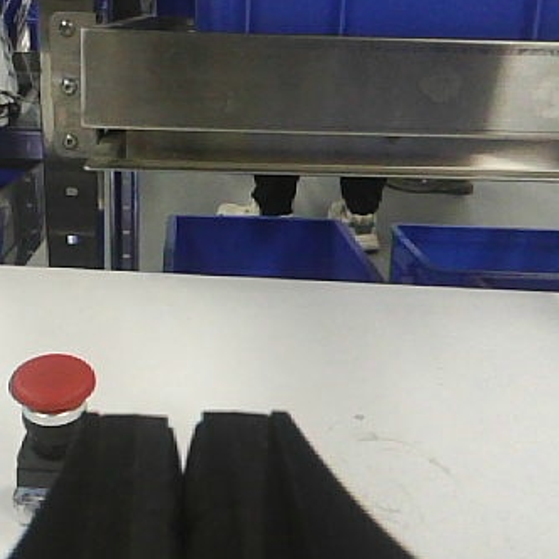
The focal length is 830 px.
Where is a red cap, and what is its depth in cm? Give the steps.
Position in the image: (49, 384)
Edge pixels: (9, 383), (95, 383)
Apparent size = 95 - 9 = 86 px
Physical size ~ 3.7 cm
Distance = focal length * physical size / apparent size = 830 * 3.7 / 86 = 35.7 cm
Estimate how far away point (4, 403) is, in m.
0.463
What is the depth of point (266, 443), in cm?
10.5
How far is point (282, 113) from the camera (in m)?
0.601
